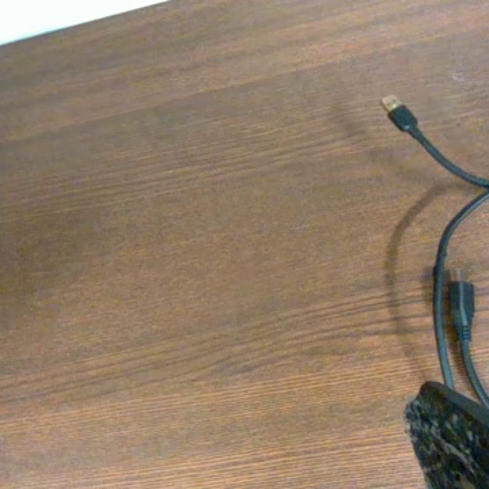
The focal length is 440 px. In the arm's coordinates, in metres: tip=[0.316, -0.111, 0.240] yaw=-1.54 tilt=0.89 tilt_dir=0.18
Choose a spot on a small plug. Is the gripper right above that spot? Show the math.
Small plug: at (401, 116)
Spot straight below the gripper: (269, 428)
Gap right in the image ≈ 0.122 m
Gap up in the image ≈ 0.241 m
Image right, in the arm's axes = (cos(yaw), sin(yaw)) = (cos(-1.54), sin(-1.54)) = (0.031, -1.000)
Image up, in the arm's axes = (-sin(yaw), cos(yaw)) = (1.000, 0.031)
Move = gap right * image right + gap up * image up = 0.122 * (0.031, -1.000) + 0.241 * (1.000, 0.031) = (0.245, -0.115) m
Target = tip + move = (0.316, -0.111) + (0.245, -0.115) = (0.561, -0.226) m
Distance to move = sqrt(0.245^2 + (-0.115)^2) = 0.271 m
Lined up (within 0.02 m)? 0.271 >= 0.02, so no
